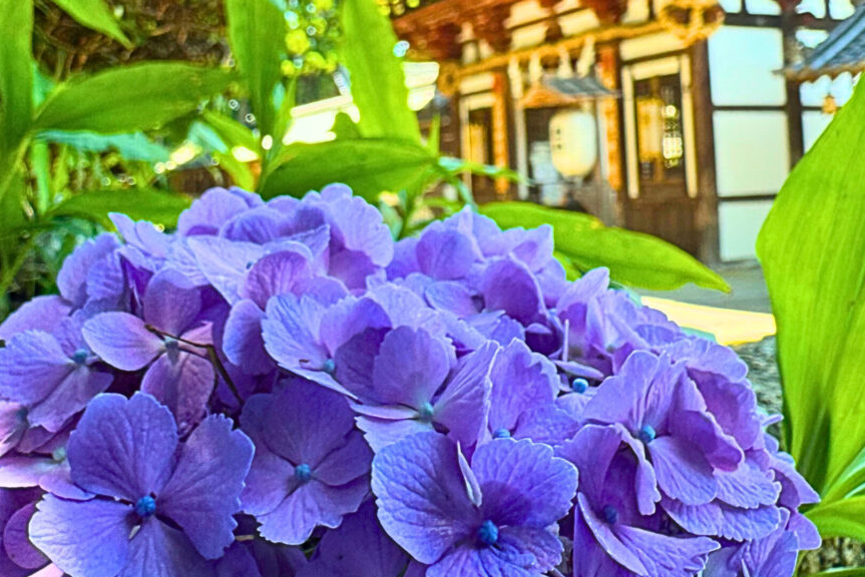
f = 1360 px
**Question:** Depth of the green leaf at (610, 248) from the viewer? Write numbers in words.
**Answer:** Sixty-nine centimetres.

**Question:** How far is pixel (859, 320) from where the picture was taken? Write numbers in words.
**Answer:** Sixty-two centimetres.

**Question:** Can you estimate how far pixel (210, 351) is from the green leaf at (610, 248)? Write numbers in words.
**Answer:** Twenty-five centimetres.

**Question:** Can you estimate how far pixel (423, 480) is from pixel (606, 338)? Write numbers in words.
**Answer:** Twelve centimetres.

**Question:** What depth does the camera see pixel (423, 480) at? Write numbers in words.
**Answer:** Fifty centimetres.

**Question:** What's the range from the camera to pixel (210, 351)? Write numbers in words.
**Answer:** Fifty-three centimetres.

